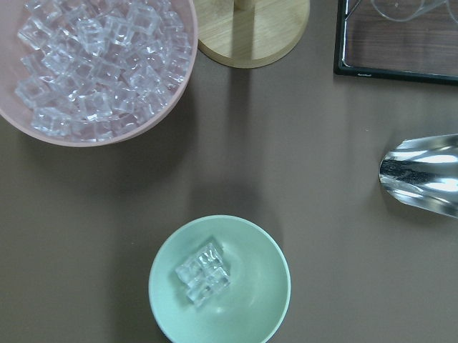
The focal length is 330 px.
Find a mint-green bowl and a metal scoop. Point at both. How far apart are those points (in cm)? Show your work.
Mint-green bowl: pixel (261, 296), depth ≈ 33.1 cm
Metal scoop: pixel (421, 175), depth ≈ 33.1 cm
Difference in the image plane ≈ 20.1 cm
Depth difference = 33.1 - 33.1 = 0.0 cm
Straight-line distance = sqrt(difference in the image plane^2 + depth difference^2) = sqrt(20.1^2 + 0.0^2) = 20.1 cm
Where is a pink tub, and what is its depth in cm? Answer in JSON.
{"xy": [94, 64], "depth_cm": 32.6}
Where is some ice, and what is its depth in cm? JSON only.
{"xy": [204, 271], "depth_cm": 34.2}
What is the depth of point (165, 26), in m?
0.31
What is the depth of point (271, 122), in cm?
36.8
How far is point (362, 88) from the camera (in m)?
0.37
